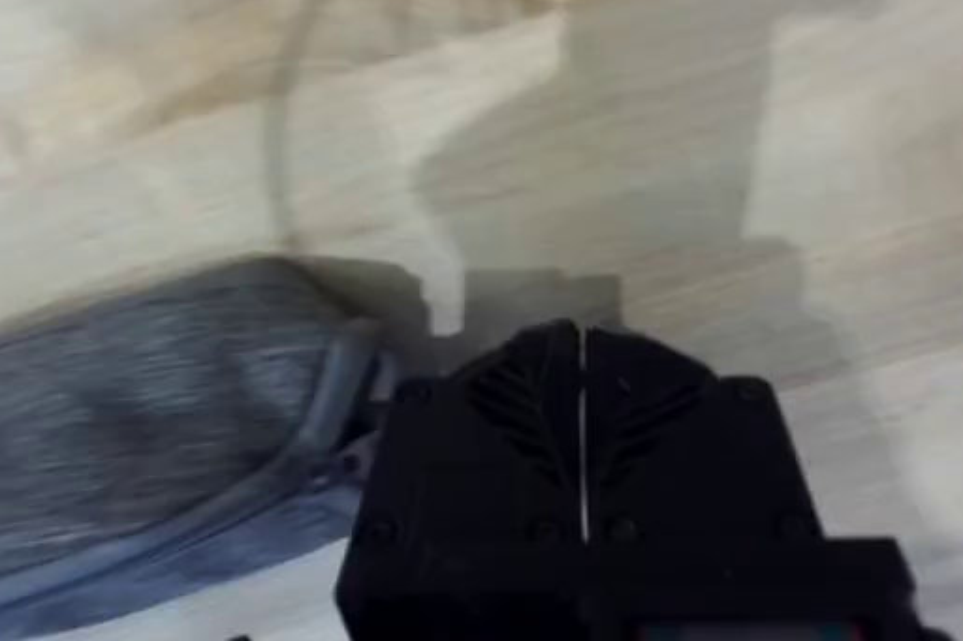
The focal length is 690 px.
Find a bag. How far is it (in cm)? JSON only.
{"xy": [170, 444], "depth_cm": 18.2}
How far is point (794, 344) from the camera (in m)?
0.227
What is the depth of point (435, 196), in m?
0.207
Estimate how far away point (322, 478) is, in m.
0.192
